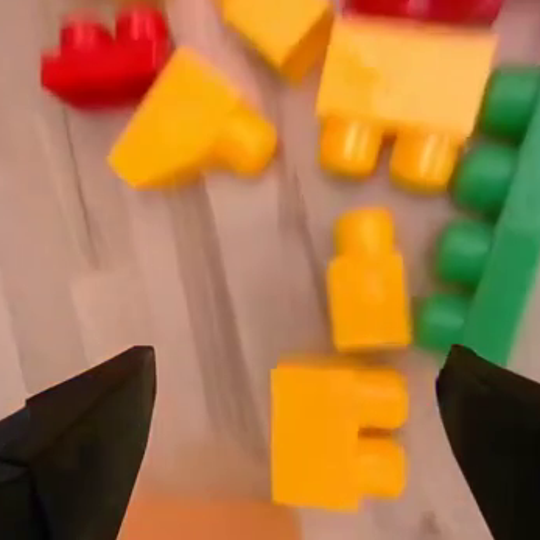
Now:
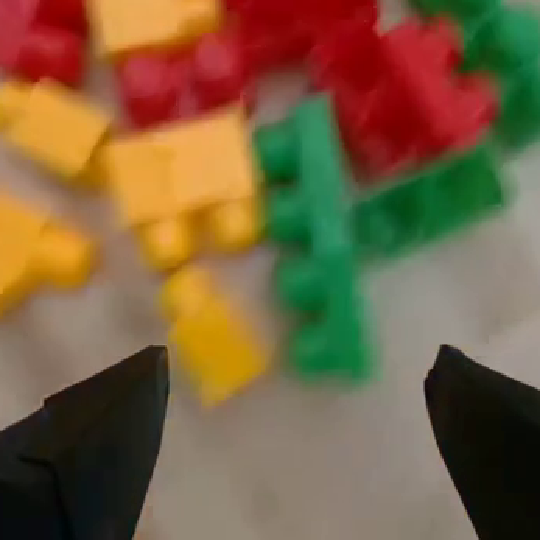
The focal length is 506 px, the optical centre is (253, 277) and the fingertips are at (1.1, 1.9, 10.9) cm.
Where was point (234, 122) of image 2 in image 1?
[471, 45]
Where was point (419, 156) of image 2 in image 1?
out of view
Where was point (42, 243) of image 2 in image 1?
[231, 123]
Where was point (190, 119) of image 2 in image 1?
[417, 23]
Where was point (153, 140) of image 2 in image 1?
[370, 39]
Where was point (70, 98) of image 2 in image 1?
out of view
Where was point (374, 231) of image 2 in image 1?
out of view
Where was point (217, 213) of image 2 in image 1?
[412, 141]
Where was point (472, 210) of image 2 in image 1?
out of view
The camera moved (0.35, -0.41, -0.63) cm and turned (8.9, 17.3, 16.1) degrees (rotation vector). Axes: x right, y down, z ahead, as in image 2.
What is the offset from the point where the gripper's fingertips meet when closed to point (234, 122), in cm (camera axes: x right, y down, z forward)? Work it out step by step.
In image 1: (471, 45)
Lens distortion: too large to triangulate
Depth by eye: about 22.3 cm
Right of the camera = (x - centre x) * depth / focal length = (234 - 253) * 22.3 / 506 = -0.8 cm
Down from the camera = (y - centre y) * depth / focal length = (122 - 277) * 22.3 / 506 = -6.8 cm
Offset = (right, down, depth) - fingertips = (-0.8, -6.8, 22.3) - (1.1, 1.9, 10.9) = (-1.9, -8.7, 11.4) cm
Between the fingers? no
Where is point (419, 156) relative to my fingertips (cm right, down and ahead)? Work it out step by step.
In image 1: out of view, so can't triangulate
Depth by eye: about 23.3 cm
Right of the camera = (x - centre x) * depth / focal length = (419 - 253) * 23.3 / 506 = 7.6 cm
Down from the camera = (y - centre y) * depth / focal length = (156 - 277) * 23.3 / 506 = -5.6 cm
Offset = (right, down, depth) - fingertips = (7.6, -5.6, 23.3) - (1.1, 1.9, 10.9) = (6.5, -7.5, 12.4) cm
Between the fingers? no
